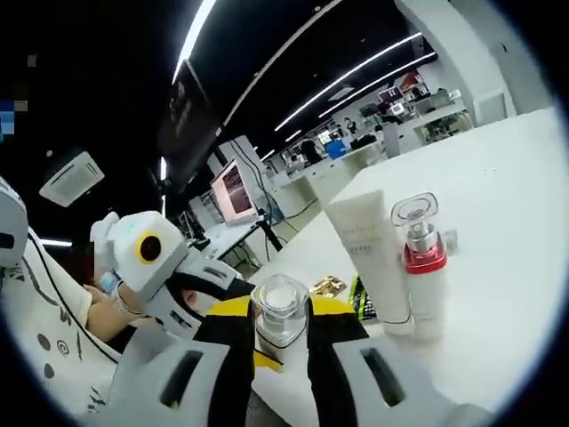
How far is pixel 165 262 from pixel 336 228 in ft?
0.526

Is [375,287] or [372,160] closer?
[375,287]

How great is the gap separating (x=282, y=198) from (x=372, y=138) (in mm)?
2130

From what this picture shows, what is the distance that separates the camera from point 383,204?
0.122 metres

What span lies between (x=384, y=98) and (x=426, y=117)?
2562mm

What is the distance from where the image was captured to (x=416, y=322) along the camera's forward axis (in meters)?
0.135

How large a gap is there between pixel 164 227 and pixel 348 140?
3.115m

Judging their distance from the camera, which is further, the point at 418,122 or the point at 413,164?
the point at 418,122

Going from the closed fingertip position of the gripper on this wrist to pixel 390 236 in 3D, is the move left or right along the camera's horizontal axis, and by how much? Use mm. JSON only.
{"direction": "right", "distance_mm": 73}

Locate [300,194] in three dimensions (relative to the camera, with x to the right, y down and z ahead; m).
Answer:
(0.398, -0.408, 3.907)

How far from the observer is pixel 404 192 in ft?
1.629

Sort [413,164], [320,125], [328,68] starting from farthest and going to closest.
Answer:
[320,125], [328,68], [413,164]

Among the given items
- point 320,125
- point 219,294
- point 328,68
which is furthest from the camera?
point 320,125

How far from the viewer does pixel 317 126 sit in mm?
5155

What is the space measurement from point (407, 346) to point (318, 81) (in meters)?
4.900

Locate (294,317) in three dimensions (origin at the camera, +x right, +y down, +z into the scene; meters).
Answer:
(0.008, 0.062, 0.102)

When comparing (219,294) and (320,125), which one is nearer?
(219,294)

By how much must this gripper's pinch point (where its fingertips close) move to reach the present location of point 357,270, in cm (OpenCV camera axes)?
(6.2, 0.0, 3.8)

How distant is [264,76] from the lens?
2843mm

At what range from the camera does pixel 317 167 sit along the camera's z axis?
9.662 ft

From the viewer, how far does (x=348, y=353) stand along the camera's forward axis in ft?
0.158

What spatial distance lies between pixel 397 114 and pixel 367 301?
498.9 cm

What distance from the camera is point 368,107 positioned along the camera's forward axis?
13.314ft

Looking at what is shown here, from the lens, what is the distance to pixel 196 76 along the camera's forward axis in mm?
447

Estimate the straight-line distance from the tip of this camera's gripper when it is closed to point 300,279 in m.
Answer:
0.315

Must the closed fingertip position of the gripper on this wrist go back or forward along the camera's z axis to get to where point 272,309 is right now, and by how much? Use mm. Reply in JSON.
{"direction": "back", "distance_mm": 26}

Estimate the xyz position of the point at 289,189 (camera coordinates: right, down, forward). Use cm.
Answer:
(15.2, -48.7, 380.1)
